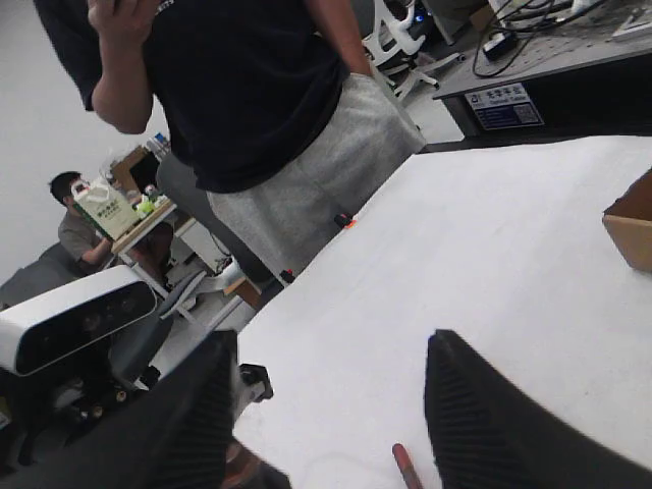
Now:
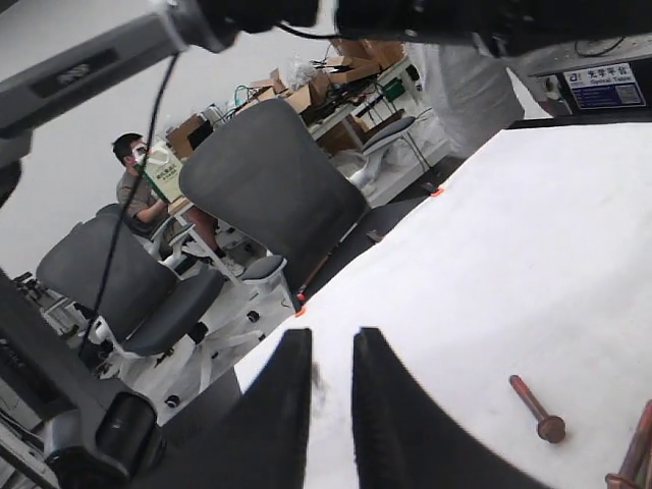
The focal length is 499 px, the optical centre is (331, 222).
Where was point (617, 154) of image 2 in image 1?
[511, 180]
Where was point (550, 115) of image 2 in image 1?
[461, 135]
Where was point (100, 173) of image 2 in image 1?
[40, 215]
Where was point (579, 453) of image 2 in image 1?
out of view
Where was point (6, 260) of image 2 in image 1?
out of view
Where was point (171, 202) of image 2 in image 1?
[115, 239]
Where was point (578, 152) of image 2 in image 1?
[476, 178]
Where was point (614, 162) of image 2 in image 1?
[507, 189]
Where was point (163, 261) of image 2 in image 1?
hidden
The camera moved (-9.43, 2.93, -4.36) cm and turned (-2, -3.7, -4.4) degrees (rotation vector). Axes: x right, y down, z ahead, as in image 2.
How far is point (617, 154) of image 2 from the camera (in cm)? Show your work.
In image 1: (511, 180)
Lens distortion: small
Corrected for the turn = (511, 180) rotated by (2, 3.7, 4.4) degrees = (552, 177)
Shift in x = 552 - 617 = -65 px
Pixels from centre = 552 - 331 = 221 px
Depth = (focal length * move right - pixels from centre * move ahead) / shift = (499 * (-9.43) - 221 * (-4.36)) / (-65) = (-4705.57 - (-963.56)) / (-65) = -3742.01 / (-65) = 57.6 cm
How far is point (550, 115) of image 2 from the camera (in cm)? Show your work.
In image 1: (461, 135)
Lens distortion: small
Corrected for the turn = (461, 135) rotated by (2, 3.7, 4.4) degrees = (504, 127)
Shift in x = 504 - 550 = -46 px
Pixels from centre = 504 - 331 = 173 px
Depth = (focal length * move right - pixels from centre * move ahead) / shift = (499 * (-9.43) - 173 * (-4.36)) / (-46) = (-4705.57 - (-754.28)) / (-46) = -3951.29 / (-46) = 85.9 cm
